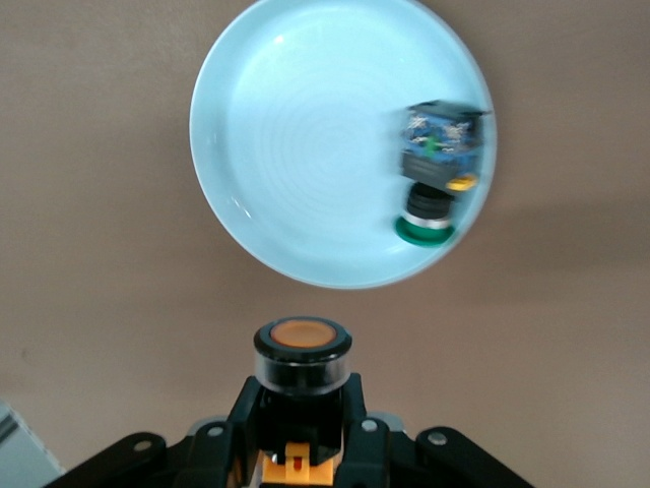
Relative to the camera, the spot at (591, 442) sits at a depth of 331 mm.
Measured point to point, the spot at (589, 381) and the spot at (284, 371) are 285 mm apart.
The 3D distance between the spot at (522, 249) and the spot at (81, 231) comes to 350 mm.
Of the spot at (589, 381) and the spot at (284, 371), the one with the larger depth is the spot at (589, 381).
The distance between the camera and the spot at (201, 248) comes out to 318 mm.
